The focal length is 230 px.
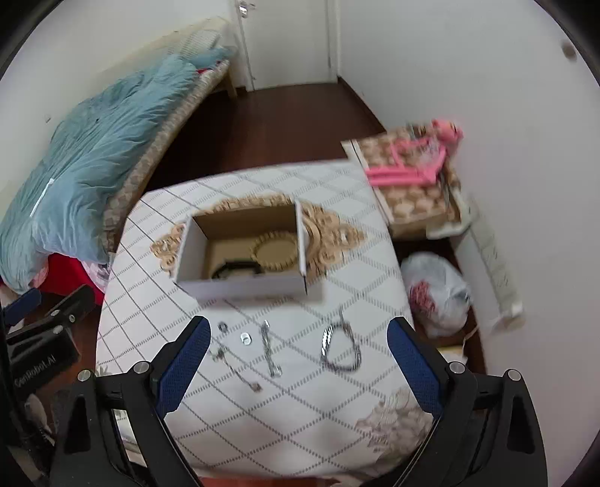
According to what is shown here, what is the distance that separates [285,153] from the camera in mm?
1263

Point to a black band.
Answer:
(236, 265)

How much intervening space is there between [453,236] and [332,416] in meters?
0.791

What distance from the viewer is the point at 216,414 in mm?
255

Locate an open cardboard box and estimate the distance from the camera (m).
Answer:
(240, 287), 0.302 m

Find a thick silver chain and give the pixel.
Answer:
(341, 347)

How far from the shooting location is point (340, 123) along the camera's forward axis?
1.425 m

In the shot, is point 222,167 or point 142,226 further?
point 222,167

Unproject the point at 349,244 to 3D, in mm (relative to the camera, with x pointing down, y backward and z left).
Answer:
(-17, -379, -85)

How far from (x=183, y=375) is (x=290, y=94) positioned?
231.6 cm

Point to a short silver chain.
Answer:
(267, 348)

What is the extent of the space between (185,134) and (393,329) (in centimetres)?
204.8

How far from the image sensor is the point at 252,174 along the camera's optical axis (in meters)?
0.492

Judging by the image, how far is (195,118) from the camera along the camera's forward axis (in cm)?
171.8

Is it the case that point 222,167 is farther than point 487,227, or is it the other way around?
point 222,167

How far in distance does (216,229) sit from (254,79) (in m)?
2.298

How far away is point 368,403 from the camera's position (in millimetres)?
251

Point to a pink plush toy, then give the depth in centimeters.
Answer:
(432, 171), 61.1 centimeters

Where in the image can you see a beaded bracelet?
(276, 255)

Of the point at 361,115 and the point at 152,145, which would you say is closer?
the point at 152,145

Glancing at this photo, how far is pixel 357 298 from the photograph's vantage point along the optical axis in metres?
0.330

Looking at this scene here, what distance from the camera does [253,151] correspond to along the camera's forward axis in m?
1.304

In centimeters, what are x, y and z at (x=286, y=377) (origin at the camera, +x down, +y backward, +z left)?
(16.5, -28.1, 1.6)
